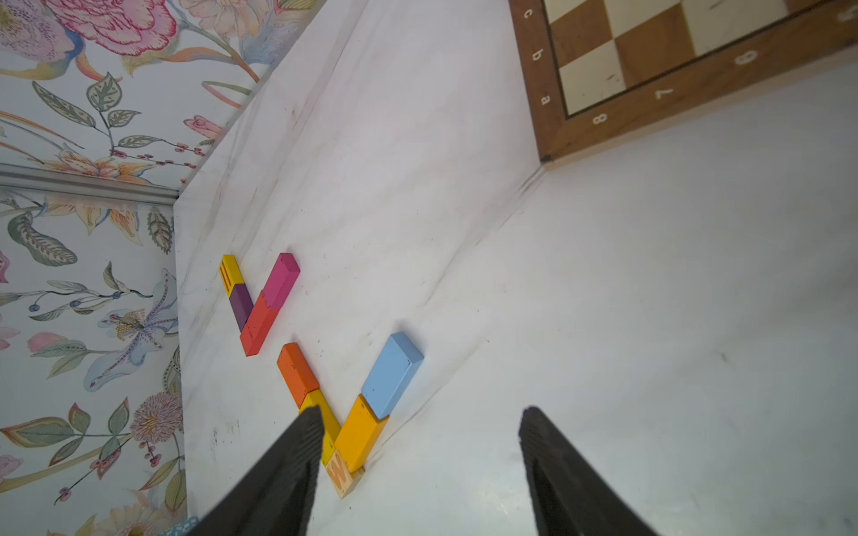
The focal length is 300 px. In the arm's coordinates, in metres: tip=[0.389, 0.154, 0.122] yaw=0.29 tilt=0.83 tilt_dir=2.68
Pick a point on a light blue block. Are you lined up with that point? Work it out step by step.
Light blue block: pixel (392, 373)
Spot straight below the gripper: (533, 357)
Gap right in the picture ~ -0.103 m
Gap up in the picture ~ -0.024 m
Picture right, in the arm's axes = (cos(yaw), sin(yaw)) = (cos(0.29), sin(0.29)) = (0.958, 0.286)
Picture up, in the arm's axes = (-sin(yaw), cos(yaw)) = (-0.286, 0.958)
Move = gap right * picture right + gap up * picture up = -0.103 * (0.958, 0.286) + (-0.024) * (-0.286, 0.958) = (-0.092, -0.052) m
Target = tip + move = (0.389, 0.154) + (-0.092, -0.052) = (0.297, 0.102) m
Length of the move = sqrt((-0.092)**2 + (-0.052)**2) = 0.106 m
Lined up (within 0.02 m)? 0.106 >= 0.02, so no
